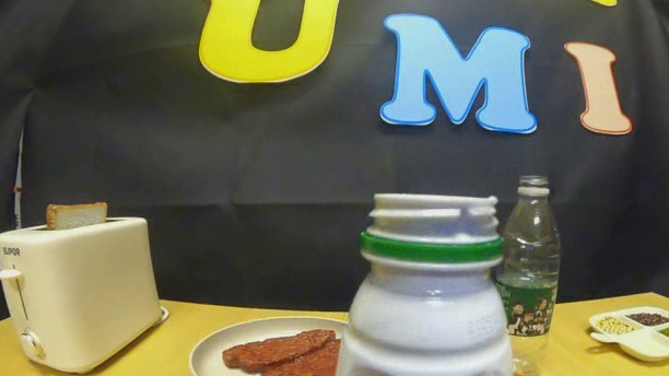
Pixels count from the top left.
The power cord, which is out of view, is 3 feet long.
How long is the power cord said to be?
3 feet

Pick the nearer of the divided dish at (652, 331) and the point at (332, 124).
the divided dish at (652, 331)

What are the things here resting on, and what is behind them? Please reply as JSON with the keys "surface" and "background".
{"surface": "yellowish tabletop", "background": "black backdrop with colorful letters"}

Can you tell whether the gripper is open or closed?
No, the gripper isn't visible.

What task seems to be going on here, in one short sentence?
It looks like a breakfast or food preparation task, though the exact action isn't clear.

